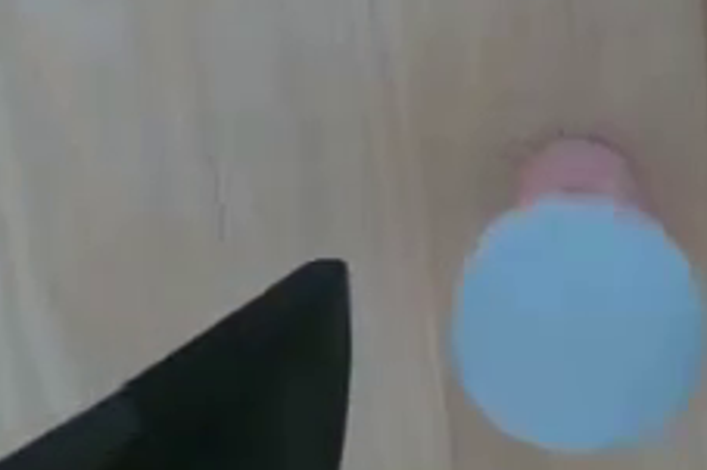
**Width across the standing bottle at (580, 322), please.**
0.026m

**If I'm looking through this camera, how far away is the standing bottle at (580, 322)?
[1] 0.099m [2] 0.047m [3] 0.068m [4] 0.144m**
1

